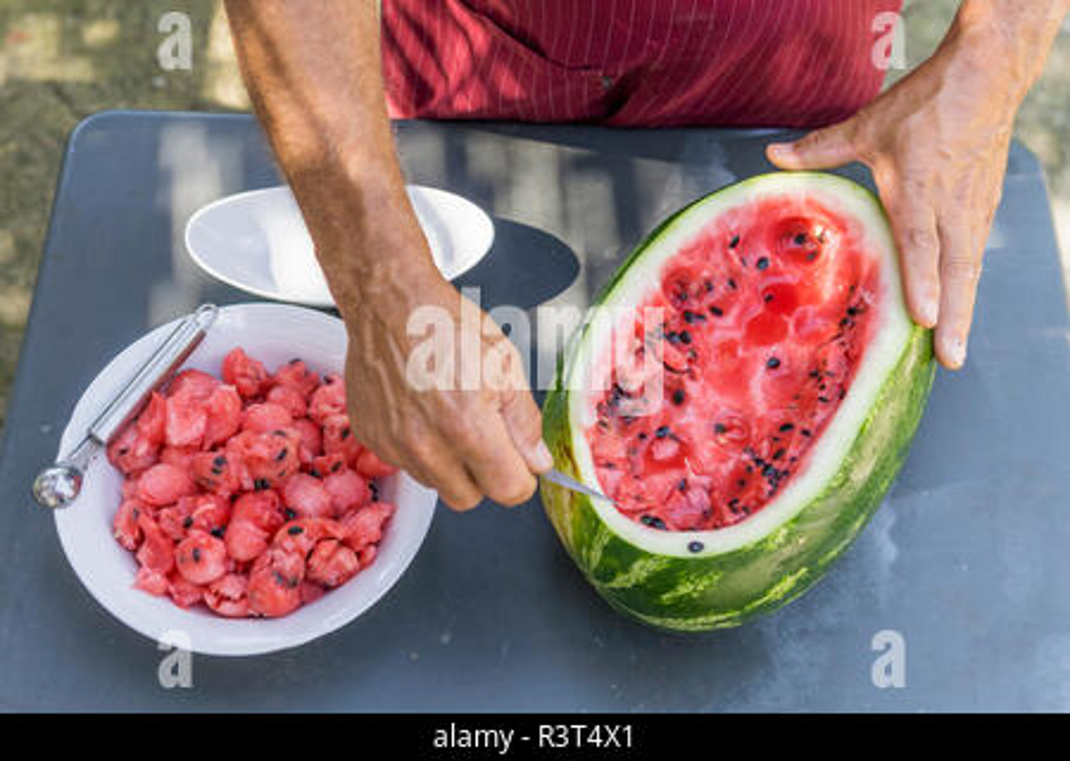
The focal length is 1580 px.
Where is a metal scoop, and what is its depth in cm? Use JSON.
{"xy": [122, 410], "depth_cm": 101.8}
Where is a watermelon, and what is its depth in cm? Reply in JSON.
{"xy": [738, 400], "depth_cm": 105.6}
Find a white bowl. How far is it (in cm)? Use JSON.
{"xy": [103, 495], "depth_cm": 100.6}
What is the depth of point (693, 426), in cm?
104.4
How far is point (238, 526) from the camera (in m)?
0.99
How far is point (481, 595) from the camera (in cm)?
107.2
